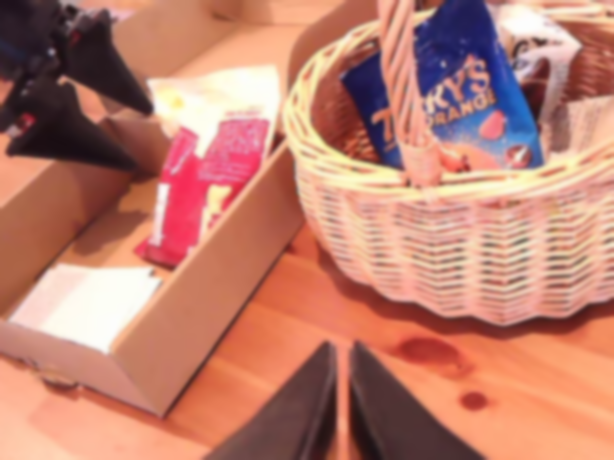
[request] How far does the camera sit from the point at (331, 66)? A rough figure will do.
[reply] 0.40 m
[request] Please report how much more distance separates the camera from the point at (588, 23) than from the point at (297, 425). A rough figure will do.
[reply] 0.27 m
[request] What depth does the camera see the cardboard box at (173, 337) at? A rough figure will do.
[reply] 0.38 m
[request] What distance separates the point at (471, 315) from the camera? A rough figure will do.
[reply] 0.35 m
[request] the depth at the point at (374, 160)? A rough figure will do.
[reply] 0.45 m
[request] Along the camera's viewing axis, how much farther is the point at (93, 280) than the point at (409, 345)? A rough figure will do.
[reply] 0.12 m
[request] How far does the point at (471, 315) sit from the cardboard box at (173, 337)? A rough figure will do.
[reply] 0.17 m
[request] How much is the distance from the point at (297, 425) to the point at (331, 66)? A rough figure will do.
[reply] 0.33 m
